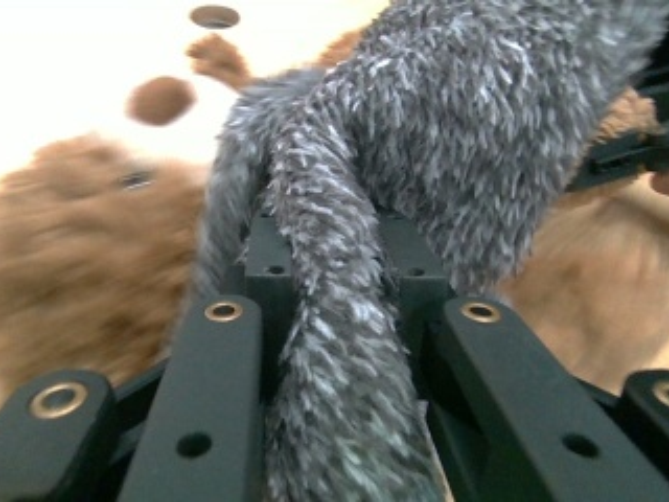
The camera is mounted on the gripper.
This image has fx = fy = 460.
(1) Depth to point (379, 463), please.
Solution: It's roughly 0.067 meters from the lens.
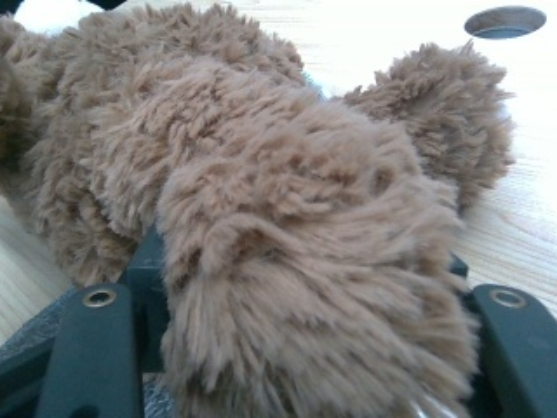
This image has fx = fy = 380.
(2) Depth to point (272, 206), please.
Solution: It's roughly 0.074 meters from the lens.
